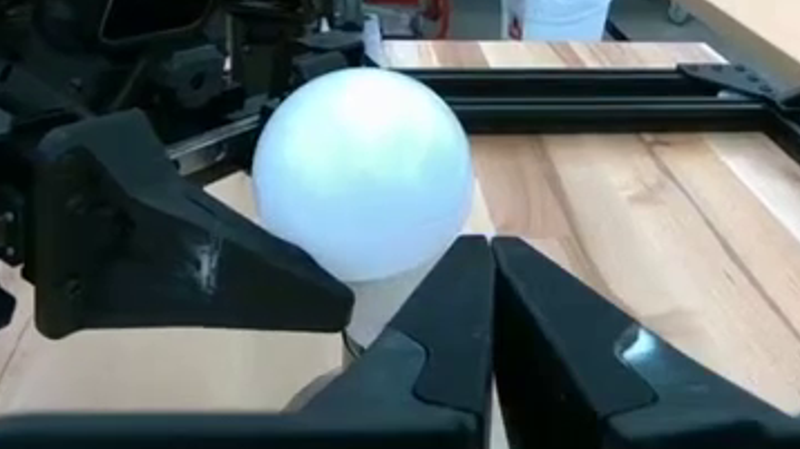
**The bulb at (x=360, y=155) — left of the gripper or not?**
Yes

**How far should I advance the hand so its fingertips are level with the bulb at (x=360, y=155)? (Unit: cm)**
~8 cm

